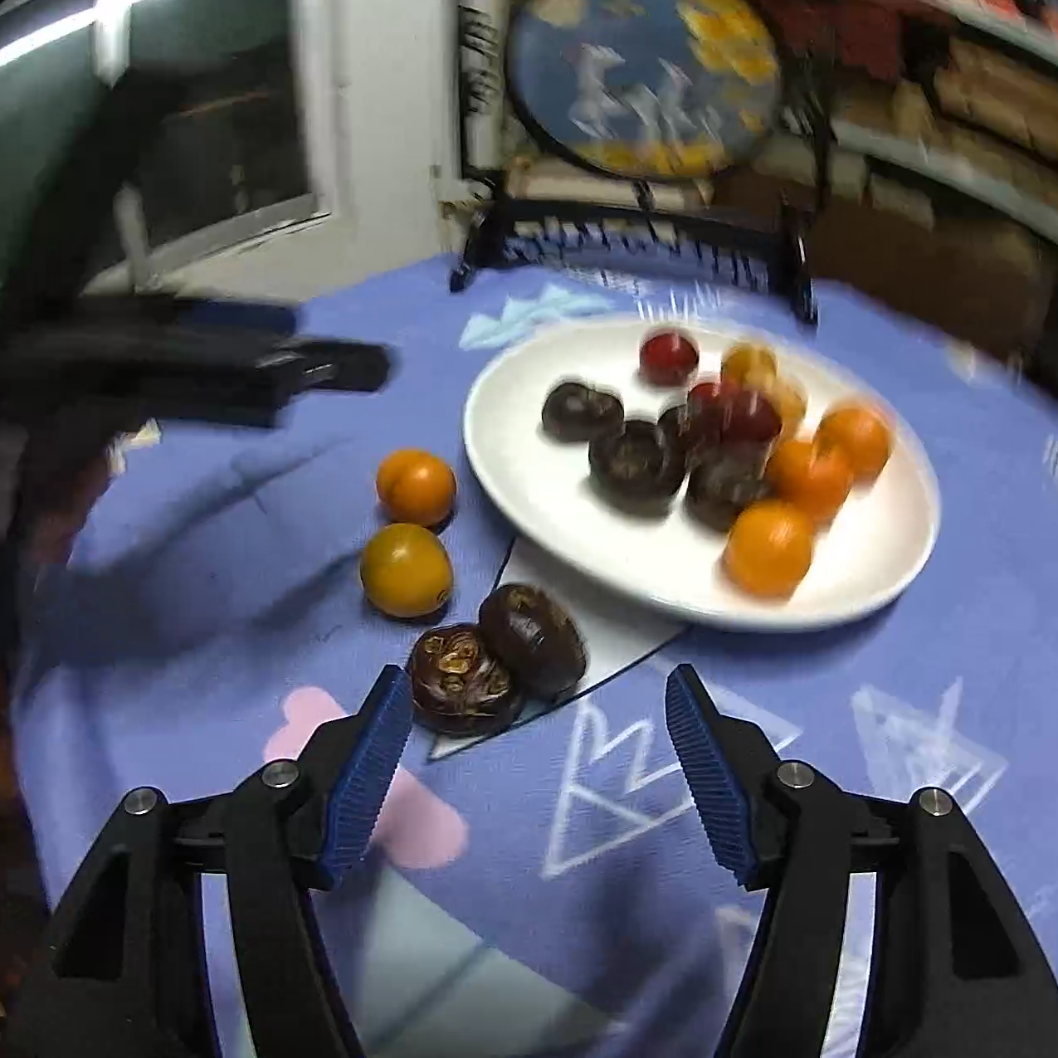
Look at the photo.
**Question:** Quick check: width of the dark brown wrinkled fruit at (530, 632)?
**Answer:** The dark brown wrinkled fruit at (530, 632): about 2.6 centimeters.

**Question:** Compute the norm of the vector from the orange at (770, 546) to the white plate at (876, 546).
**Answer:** About 7.9 centimeters.

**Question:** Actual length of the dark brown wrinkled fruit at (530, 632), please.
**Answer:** Probably 4.2 centimeters.

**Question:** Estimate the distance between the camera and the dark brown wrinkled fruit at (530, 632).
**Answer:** It's 16.2 centimeters away.

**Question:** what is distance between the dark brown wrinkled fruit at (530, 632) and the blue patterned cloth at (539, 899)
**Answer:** Roughly 8.6 centimeters.

